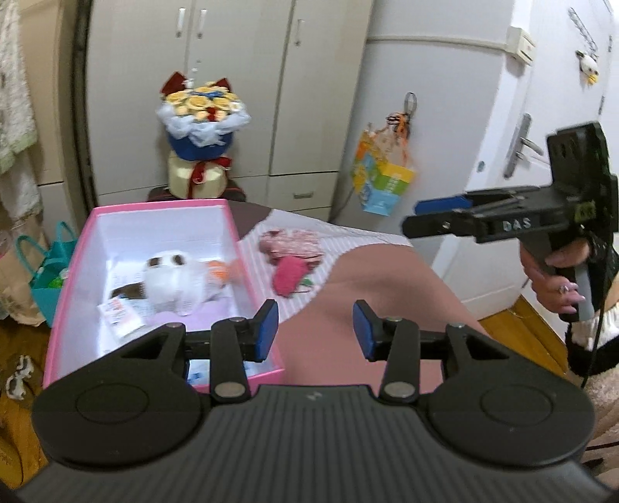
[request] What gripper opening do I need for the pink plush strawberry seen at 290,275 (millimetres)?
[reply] 42 mm
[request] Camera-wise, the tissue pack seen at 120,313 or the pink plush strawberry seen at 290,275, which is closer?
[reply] the tissue pack
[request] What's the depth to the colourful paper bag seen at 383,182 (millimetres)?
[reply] 890 mm
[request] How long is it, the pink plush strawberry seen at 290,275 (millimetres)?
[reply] 62 mm
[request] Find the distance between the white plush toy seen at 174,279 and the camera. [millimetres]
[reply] 289 mm
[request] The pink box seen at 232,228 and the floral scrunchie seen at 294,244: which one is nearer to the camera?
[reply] the pink box
